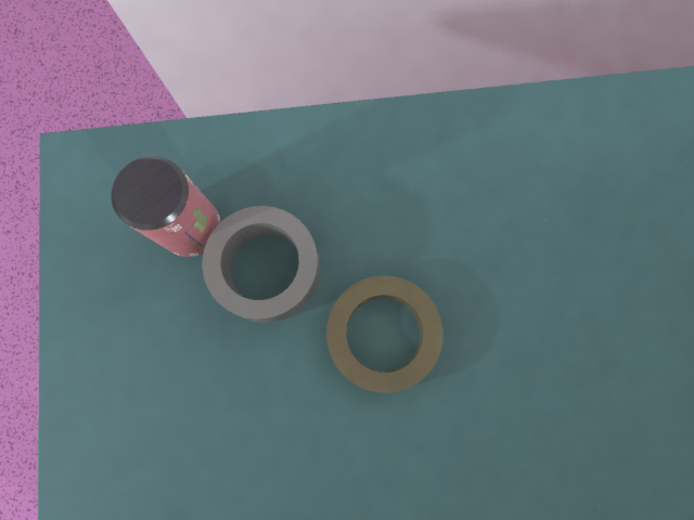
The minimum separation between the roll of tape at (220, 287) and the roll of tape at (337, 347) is 2.6 centimeters.
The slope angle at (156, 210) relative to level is 0 deg.
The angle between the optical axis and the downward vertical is 11 deg.
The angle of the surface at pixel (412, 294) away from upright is 90 deg.
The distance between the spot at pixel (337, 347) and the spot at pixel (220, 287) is 12.7 centimeters.
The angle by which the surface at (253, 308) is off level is 0 deg.
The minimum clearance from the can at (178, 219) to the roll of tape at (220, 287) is 0.7 centimeters.
